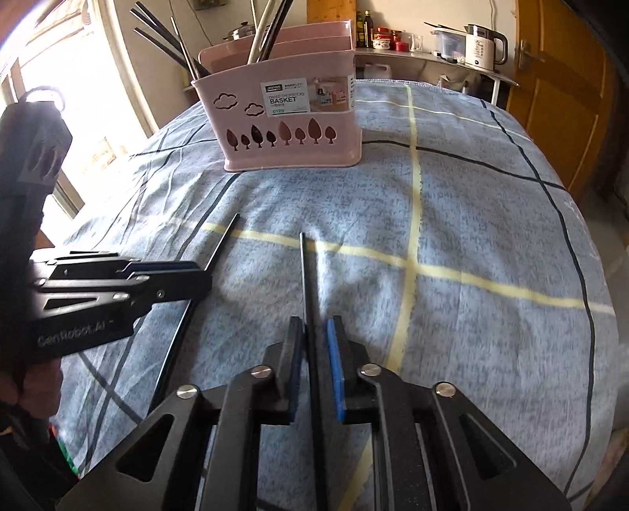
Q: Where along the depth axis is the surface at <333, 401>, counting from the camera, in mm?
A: Close to 104 millimetres.
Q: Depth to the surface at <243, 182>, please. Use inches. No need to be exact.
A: It's about 8 inches away.
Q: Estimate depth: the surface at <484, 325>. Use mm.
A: The camera is 110 millimetres from the surface at <484, 325>.
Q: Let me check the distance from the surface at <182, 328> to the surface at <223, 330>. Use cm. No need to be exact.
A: Close to 3 centimetres.
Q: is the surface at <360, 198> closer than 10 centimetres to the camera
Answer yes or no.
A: No
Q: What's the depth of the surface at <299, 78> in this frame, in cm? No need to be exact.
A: 15 centimetres or so.
